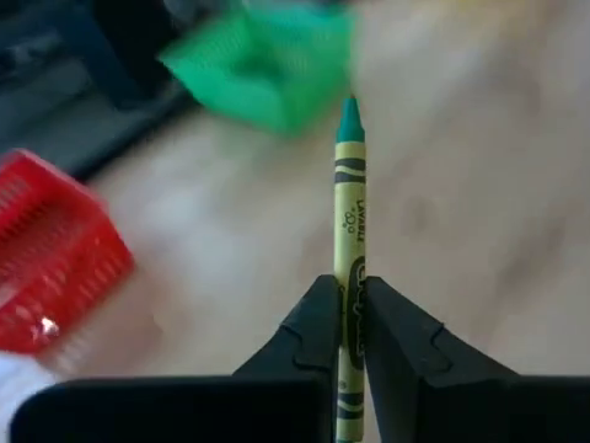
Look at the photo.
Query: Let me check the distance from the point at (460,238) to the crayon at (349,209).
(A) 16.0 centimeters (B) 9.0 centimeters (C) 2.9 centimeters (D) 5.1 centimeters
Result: (A) 16.0 centimeters
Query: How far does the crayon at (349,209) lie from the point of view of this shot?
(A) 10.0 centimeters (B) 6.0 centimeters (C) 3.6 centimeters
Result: (A) 10.0 centimeters
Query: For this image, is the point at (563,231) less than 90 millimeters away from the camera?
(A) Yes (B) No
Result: (B) No
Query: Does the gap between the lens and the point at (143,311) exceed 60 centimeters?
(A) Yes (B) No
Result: (B) No
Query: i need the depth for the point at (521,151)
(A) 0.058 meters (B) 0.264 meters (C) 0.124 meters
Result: (B) 0.264 meters
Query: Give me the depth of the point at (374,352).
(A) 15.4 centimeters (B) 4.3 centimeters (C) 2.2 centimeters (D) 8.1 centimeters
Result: (D) 8.1 centimeters
